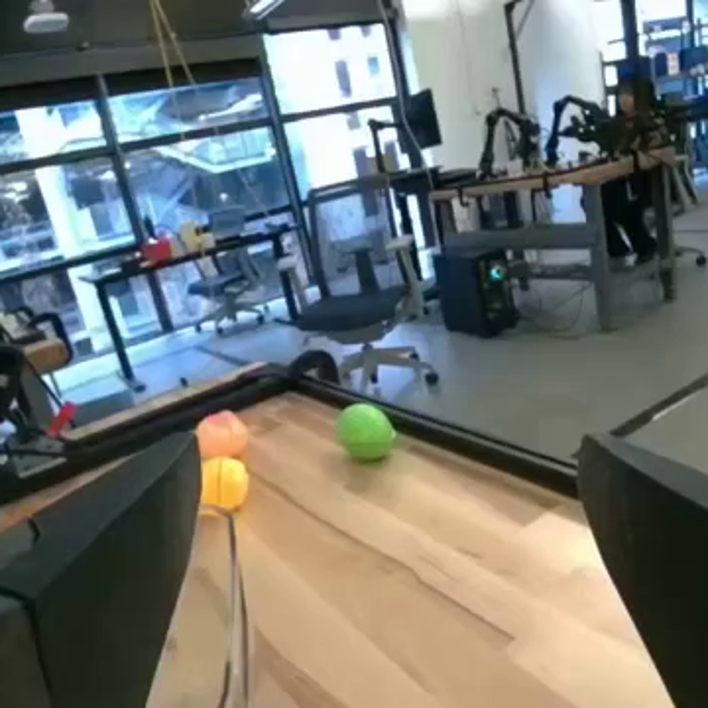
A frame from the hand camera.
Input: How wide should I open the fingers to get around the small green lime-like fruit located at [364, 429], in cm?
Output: 5.4 centimeters
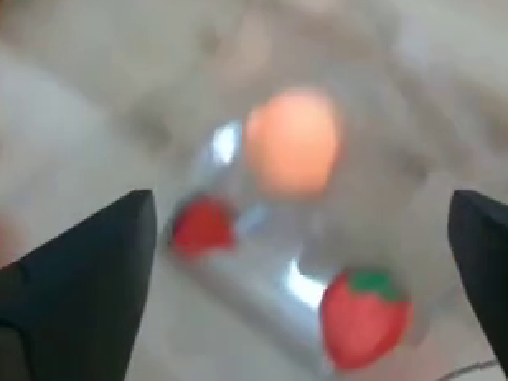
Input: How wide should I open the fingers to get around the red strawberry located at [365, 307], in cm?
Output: 4.3 centimeters
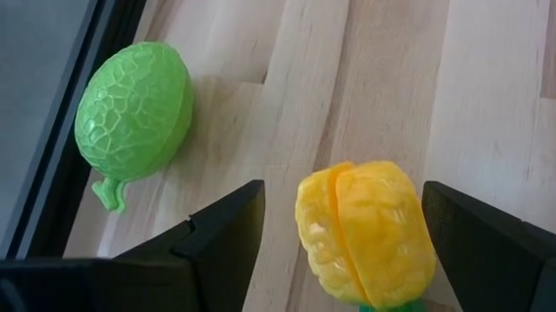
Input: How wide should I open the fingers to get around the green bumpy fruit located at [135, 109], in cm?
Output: 6.2 centimeters
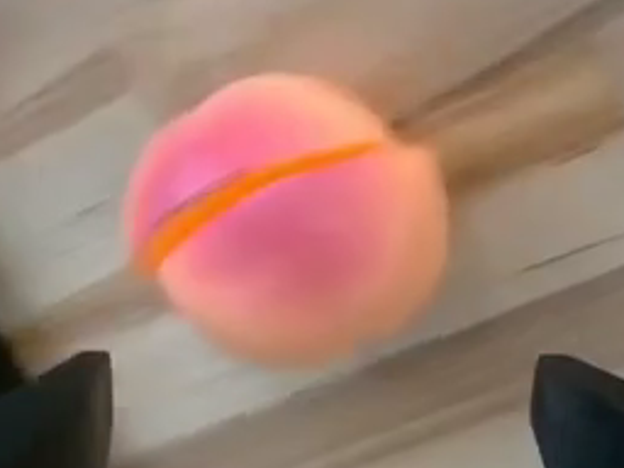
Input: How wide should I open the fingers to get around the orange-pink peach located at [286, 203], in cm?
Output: 5.4 centimeters
